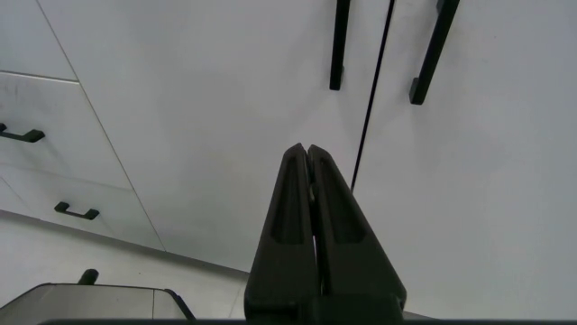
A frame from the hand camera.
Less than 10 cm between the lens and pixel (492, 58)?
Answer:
no
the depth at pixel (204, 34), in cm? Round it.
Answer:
31 cm
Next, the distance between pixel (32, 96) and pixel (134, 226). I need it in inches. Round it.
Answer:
13 in
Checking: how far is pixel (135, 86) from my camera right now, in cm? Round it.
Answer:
38 cm
